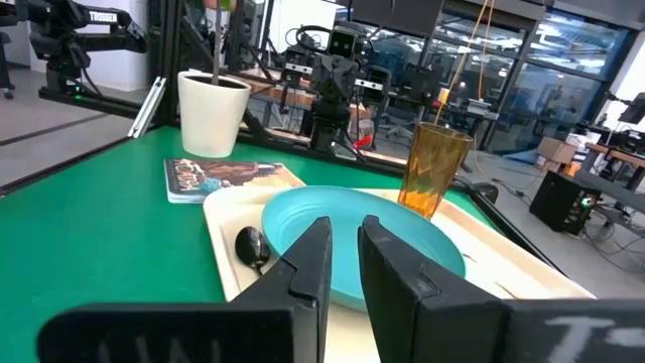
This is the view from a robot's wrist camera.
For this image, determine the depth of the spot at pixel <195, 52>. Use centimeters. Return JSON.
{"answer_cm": 71.0}

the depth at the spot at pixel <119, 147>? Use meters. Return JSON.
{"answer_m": 0.575}

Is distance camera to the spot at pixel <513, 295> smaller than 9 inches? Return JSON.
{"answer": false}

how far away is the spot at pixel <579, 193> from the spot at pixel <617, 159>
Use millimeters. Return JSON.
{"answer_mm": 628}

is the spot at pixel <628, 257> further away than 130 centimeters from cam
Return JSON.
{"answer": true}

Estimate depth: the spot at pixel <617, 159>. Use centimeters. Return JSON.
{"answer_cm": 294.5}

